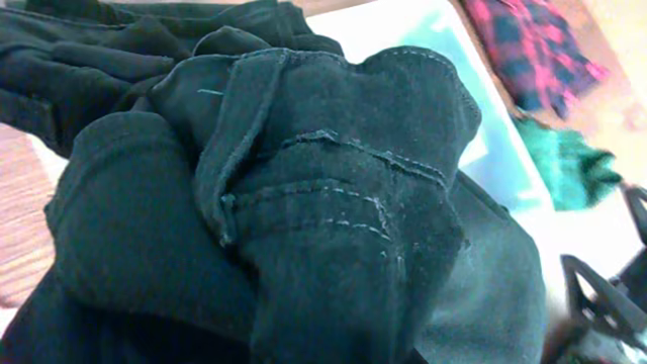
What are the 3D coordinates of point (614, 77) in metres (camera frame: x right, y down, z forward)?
(0.534, -0.195, 0.602)

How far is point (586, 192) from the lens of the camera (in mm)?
445

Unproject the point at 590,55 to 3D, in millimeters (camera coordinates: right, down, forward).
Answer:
(484, -233, 594)

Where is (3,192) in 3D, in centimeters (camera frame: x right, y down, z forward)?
(-29.6, 0.9, 29.8)

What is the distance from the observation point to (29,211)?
302 millimetres

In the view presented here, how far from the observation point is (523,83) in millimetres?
514

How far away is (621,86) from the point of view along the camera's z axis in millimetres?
604

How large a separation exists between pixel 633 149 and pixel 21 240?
874 millimetres

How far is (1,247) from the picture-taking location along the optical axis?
29.0 centimetres

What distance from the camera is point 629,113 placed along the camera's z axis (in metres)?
0.594

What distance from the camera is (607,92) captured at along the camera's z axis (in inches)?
23.10

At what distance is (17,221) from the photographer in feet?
0.975

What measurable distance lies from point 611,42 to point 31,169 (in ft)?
3.006

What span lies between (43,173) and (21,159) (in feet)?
0.073

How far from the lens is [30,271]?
0.293m
